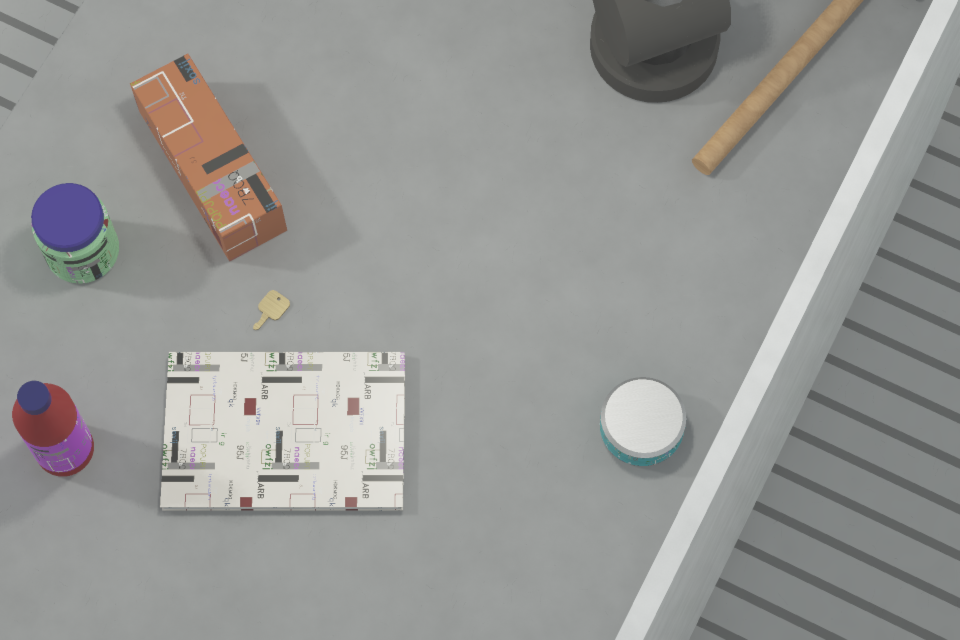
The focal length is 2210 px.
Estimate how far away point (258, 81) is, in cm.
237.5
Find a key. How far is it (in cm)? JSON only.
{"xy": [272, 307], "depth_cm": 227.7}
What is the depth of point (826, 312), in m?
2.339
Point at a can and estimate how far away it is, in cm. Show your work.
Position in the image: (642, 421)
Edge pixels: (643, 377), (643, 465)
Size in pixels = 465 - 377 = 88 px
Real size ~ 8.9 cm
Depth = focal length * real size / size in pixels = 2210 * 8.9 / 88 = 223.5 cm
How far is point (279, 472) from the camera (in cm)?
220.3
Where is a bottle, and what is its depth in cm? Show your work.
Position in the image: (52, 428)
Edge pixels: (25, 443), (78, 411)
Size in pixels = sqrt((78 - 25)**2 + (443 - 411)**2) = 62 px
Real size ~ 5.8 cm
Depth = focal length * real size / size in pixels = 2210 * 5.8 / 62 = 206.7 cm
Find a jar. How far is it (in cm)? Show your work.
Position in the image: (74, 233)
Edge pixels: (52, 187), (97, 278)
Size in pixels = sqrt((97 - 52)**2 + (278 - 187)**2) = 102 px
Real size ~ 10.8 cm
Depth = focal length * real size / size in pixels = 2210 * 10.8 / 102 = 234.0 cm
